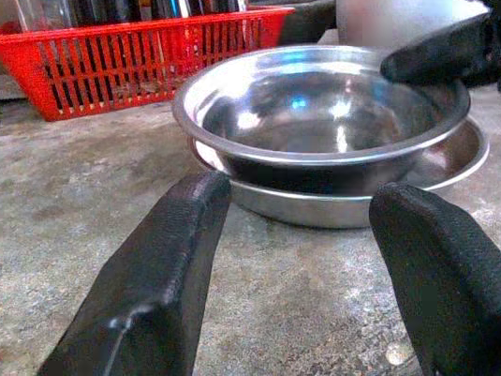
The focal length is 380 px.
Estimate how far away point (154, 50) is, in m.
0.388
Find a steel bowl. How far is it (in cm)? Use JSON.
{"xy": [308, 118], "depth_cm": 27.0}
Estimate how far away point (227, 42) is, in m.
0.430
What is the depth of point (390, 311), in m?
0.141
